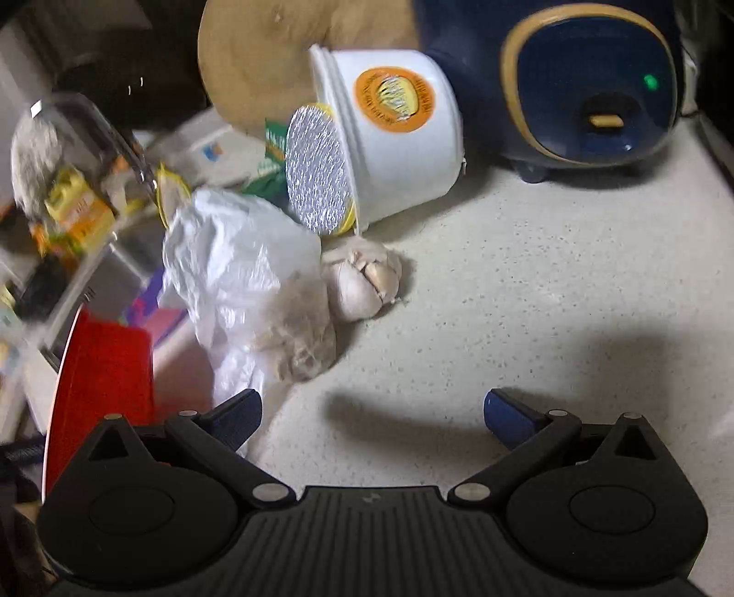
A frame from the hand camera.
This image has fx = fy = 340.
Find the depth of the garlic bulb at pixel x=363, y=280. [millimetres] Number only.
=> 188
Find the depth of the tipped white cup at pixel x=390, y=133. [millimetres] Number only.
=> 168
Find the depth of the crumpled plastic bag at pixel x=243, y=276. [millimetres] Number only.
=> 173
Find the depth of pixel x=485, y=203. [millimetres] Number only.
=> 233
